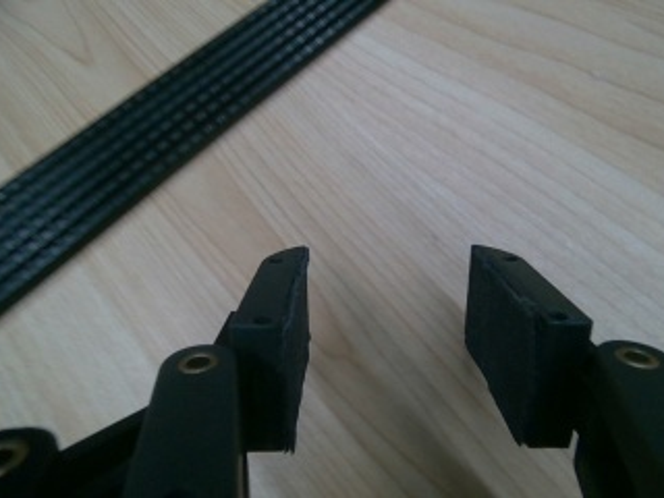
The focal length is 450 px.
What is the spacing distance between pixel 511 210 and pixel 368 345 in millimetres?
54

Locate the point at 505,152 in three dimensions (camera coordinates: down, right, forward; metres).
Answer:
(-0.028, 0.050, 0.128)

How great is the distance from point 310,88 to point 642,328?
0.381 ft

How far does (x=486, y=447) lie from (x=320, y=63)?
0.124 meters

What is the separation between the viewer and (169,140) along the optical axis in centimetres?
14.2

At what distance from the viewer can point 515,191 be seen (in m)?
0.123

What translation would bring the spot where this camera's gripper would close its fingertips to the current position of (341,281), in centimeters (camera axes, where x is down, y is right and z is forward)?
(0.2, -1.1, 0.8)

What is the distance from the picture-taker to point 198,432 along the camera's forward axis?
0.052m

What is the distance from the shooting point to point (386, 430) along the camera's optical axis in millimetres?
105

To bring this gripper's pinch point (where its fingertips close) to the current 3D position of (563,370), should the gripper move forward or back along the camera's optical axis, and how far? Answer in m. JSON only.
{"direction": "back", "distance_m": 0.046}

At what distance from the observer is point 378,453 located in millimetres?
103

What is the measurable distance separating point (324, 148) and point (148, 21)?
90 mm

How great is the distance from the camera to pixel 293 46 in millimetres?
150

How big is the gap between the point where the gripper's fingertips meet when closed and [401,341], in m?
0.017

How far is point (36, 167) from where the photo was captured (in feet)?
0.475

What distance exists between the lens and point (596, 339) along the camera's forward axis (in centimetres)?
10.6

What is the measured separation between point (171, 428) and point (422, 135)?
10.8 centimetres

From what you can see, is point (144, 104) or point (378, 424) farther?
point (144, 104)

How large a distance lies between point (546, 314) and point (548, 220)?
0.061 meters

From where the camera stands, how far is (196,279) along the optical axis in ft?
0.414

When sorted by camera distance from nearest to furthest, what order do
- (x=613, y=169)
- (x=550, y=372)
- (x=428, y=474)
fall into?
(x=550, y=372)
(x=428, y=474)
(x=613, y=169)

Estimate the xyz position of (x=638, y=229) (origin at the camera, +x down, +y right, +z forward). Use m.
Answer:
(-0.005, 0.080, 0.114)

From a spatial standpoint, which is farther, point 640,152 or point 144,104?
point 144,104

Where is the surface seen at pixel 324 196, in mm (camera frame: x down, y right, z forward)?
(-15, -2, 131)

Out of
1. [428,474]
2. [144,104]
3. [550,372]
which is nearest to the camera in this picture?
[550,372]

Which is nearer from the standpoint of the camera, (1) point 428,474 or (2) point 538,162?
(1) point 428,474

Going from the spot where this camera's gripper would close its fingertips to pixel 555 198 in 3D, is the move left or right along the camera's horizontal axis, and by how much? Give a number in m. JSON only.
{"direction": "right", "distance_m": 0.048}
